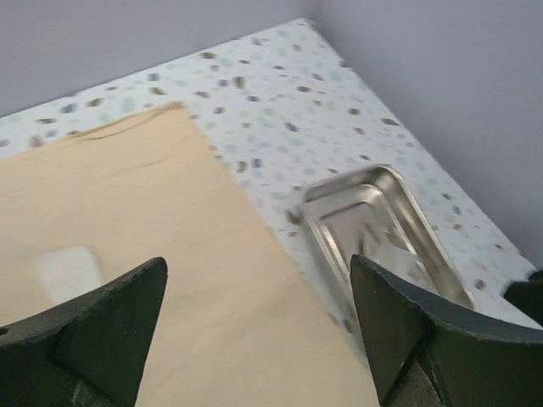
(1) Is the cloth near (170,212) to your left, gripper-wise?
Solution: yes
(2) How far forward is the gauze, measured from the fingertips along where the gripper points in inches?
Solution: 3.7 inches
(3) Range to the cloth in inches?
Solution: 15.5 inches
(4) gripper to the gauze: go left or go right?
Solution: left
